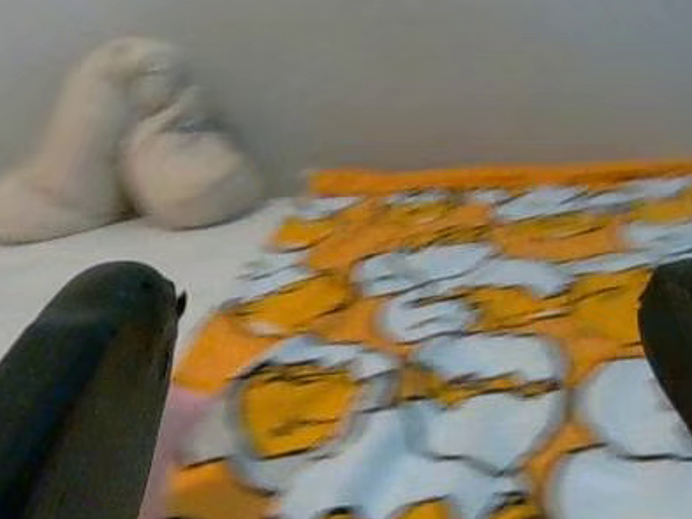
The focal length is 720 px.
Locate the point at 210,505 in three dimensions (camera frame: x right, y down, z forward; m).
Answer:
(-0.089, 0.161, 0.483)

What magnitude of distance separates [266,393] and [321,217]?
1.478ft

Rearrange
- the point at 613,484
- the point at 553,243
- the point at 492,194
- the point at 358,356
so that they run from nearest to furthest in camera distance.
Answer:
the point at 613,484, the point at 358,356, the point at 553,243, the point at 492,194

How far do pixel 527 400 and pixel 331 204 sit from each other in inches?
22.07

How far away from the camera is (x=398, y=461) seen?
1.657ft

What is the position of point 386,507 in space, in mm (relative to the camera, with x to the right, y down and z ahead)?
(26, 156, 462)

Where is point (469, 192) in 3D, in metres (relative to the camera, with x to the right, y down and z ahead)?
(0.180, -0.098, 1.042)

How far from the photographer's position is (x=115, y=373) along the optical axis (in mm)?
78

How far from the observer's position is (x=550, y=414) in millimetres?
537

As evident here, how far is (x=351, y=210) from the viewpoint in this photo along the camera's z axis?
40.63 inches

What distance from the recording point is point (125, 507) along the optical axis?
0.273ft

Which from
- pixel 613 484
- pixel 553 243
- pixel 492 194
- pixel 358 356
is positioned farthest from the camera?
pixel 492 194

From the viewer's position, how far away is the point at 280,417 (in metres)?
0.567

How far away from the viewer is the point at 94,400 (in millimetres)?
72

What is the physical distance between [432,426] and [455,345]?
12.4 centimetres

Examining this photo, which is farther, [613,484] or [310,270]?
[310,270]

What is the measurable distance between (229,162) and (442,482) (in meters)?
0.708

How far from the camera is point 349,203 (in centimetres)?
105.9

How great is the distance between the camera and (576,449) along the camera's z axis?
1.625 feet

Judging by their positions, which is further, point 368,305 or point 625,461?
point 368,305

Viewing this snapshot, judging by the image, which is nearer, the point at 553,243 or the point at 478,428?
the point at 478,428

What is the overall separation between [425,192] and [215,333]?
0.452 m

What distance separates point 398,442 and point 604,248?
41.1 centimetres
